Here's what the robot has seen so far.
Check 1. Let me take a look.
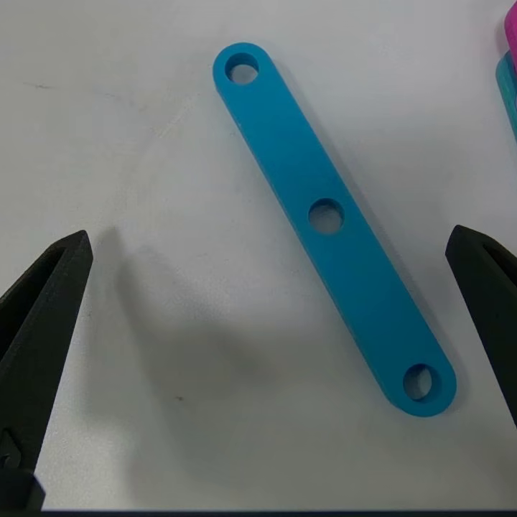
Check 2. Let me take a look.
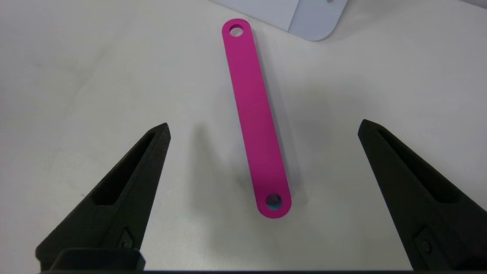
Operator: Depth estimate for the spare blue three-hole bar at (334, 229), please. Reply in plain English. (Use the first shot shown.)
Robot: The z-distance from the camera to the spare blue three-hole bar at (334, 229) is 132 millimetres.
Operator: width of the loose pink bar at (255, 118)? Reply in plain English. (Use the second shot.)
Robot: Measured across, the loose pink bar at (255, 118) comes to 20 millimetres.
